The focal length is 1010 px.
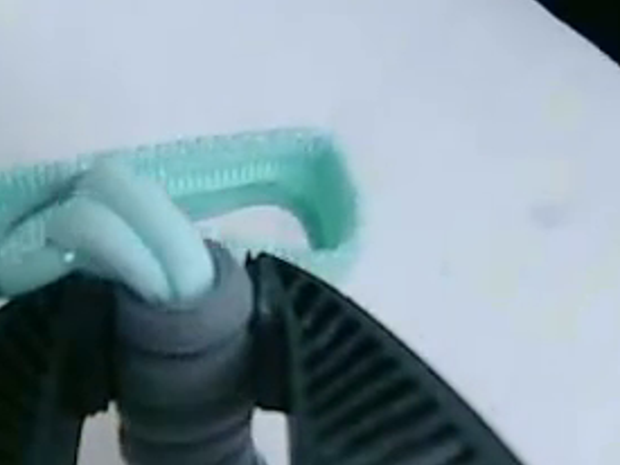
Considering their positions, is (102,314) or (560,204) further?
(560,204)

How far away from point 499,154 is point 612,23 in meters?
0.369

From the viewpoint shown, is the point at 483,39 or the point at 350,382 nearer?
the point at 350,382

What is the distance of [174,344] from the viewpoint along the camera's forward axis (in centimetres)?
11.8

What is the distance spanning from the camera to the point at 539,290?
0.437 meters

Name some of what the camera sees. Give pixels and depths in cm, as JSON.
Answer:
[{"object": "grey rubbery sleeve", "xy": [188, 393], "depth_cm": 12.1}]

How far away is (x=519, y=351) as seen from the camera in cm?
42.0

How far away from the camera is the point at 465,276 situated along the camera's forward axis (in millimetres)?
431

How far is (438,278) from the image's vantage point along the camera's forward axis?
16.79 inches

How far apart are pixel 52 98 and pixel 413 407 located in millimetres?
346

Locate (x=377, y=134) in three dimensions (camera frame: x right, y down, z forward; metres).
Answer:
(0.030, -0.044, 0.457)

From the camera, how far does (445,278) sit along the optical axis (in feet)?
1.403

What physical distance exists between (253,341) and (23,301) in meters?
0.028

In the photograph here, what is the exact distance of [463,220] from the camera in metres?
0.445

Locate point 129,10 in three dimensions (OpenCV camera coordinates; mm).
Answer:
(-83, -102, 456)

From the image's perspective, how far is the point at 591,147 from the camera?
1.593 ft
